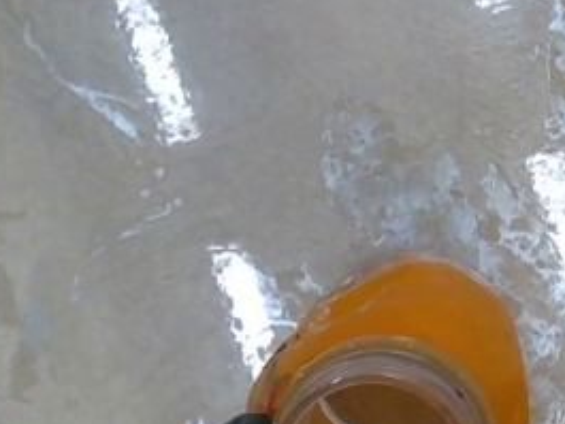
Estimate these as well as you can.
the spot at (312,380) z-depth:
144 mm
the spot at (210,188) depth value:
259 mm
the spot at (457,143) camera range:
244 mm
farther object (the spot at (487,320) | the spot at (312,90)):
the spot at (312,90)
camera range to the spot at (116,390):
265 mm
